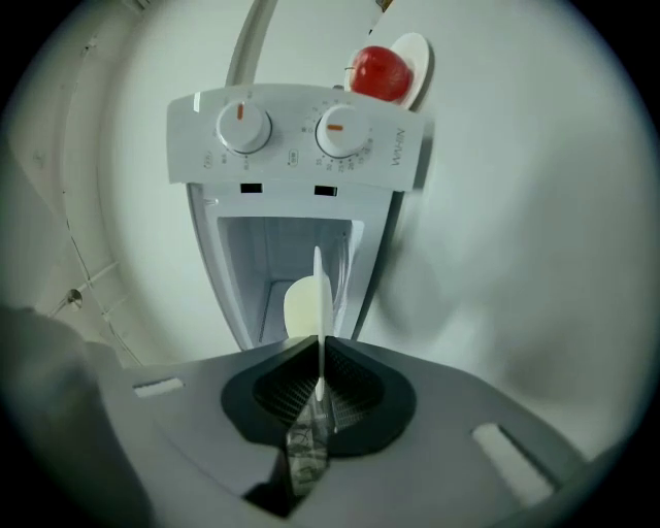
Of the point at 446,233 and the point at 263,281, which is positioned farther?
the point at 263,281

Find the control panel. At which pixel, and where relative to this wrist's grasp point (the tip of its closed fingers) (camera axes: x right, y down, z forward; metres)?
(299, 140), offset (-0.017, -0.153, 0.001)

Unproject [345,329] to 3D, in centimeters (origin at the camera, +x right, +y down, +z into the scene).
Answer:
(3.4, 13.5, 29.6)

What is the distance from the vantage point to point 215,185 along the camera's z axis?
0.13 m

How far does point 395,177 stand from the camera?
0.453 ft

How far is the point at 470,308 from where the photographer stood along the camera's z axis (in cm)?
9.7

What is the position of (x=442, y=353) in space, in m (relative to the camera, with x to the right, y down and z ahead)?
(0.109, 0.087, 0.116)

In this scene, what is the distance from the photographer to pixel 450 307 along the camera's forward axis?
0.12 m

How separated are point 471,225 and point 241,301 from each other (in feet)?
1.02

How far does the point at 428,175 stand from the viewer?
13.9cm

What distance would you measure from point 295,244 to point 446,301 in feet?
1.39

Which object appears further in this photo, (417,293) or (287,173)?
(417,293)

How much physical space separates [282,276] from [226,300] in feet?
0.98

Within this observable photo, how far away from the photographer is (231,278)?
0.20 m

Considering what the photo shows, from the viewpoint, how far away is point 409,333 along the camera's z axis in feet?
0.55

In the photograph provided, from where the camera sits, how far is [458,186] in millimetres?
106

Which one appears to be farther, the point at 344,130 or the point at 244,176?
the point at 244,176

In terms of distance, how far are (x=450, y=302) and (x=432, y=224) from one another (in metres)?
0.08
